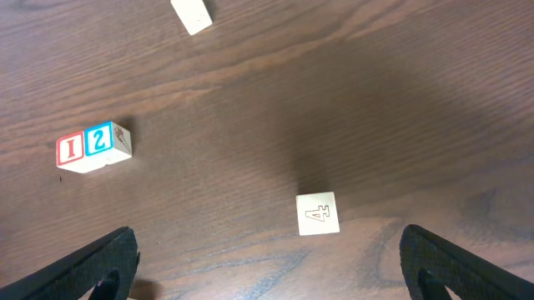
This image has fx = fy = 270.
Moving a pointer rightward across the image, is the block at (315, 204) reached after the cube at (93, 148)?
yes
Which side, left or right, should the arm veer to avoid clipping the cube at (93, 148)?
right
